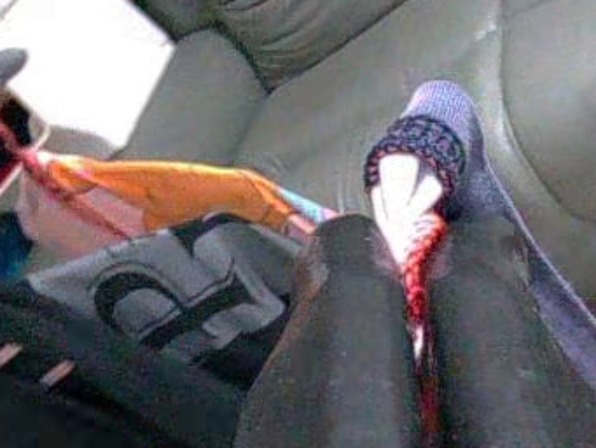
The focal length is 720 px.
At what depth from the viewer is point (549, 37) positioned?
2.481 feet

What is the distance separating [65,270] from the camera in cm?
54.2

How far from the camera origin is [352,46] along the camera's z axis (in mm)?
1159

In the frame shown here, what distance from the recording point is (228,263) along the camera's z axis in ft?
1.880

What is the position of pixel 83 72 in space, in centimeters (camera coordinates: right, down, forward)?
(-35.4, -25.1, 120.3)

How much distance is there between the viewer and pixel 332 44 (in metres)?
1.196

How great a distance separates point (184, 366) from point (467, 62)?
51.9cm

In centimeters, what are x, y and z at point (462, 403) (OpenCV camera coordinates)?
(1.4, 1.6, 6.1)

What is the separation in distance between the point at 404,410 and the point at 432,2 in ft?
3.501

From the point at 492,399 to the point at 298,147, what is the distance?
39.77 inches

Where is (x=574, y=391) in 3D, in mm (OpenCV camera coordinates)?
(25, 15, 63)

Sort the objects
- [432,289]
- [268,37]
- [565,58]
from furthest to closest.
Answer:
[268,37]
[565,58]
[432,289]

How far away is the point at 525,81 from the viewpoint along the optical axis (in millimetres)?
745

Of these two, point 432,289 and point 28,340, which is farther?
point 28,340

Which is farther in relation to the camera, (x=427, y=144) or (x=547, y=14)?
(x=547, y=14)

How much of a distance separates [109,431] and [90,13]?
35.52 inches

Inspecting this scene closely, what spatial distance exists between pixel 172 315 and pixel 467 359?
0.527 meters

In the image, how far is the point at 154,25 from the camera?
1374mm

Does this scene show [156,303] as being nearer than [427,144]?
No

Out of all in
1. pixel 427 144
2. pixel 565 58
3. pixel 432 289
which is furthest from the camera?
pixel 565 58

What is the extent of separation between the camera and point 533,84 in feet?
2.408

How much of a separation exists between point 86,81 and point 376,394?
1.219 meters

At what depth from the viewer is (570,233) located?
31.61 inches
